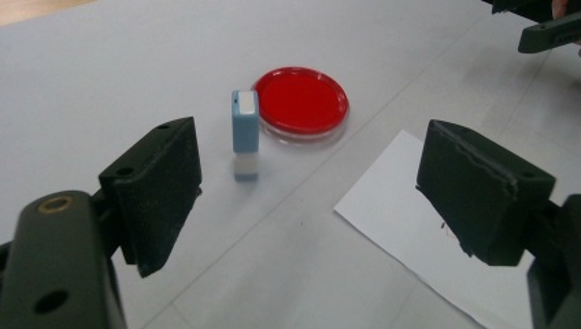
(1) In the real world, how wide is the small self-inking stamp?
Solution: 0.5 inches
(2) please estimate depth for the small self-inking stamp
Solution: 6.3 inches
